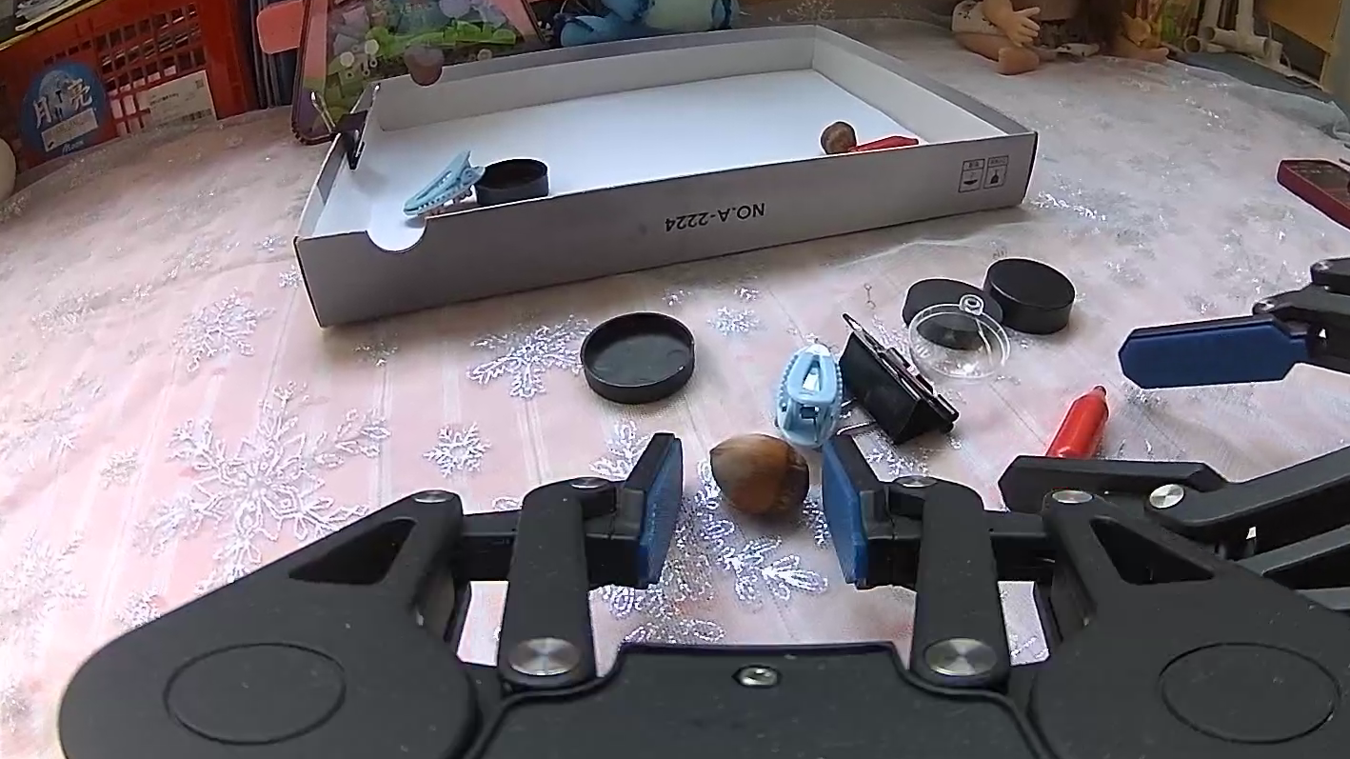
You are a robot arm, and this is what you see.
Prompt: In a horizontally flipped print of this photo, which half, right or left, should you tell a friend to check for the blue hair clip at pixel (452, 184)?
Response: right

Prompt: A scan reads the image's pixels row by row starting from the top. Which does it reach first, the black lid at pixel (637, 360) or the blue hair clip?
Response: the blue hair clip

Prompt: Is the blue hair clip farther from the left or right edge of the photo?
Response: right

